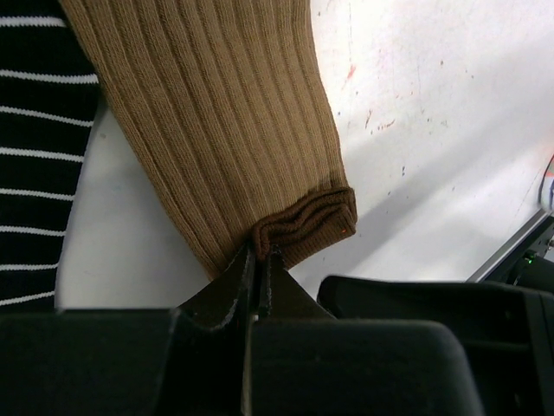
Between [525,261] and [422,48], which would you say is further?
[525,261]

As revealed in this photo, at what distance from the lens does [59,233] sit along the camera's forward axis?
102mm

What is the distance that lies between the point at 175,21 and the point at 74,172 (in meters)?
0.052

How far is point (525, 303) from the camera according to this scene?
4.61 inches

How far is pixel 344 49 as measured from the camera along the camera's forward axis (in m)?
0.143

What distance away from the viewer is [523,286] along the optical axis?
0.390 meters

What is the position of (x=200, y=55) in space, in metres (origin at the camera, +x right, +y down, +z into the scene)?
(-0.023, -0.047, 0.104)

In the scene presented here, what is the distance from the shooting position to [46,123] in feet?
0.289

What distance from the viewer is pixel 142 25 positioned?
92 mm

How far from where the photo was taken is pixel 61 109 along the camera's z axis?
8.9 cm

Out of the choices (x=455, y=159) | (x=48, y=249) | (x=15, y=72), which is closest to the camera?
(x=15, y=72)

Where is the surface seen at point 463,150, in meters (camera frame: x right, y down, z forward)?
(0.135, -0.043, 0.241)

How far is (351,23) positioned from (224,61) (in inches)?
2.56

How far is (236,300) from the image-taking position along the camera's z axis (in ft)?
0.276

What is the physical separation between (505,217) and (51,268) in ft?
1.308

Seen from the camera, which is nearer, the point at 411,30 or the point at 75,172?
the point at 75,172

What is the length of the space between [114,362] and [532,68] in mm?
335

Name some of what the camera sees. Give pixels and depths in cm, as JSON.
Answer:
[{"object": "black striped sock", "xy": [35, 147], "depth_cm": 8.9}]
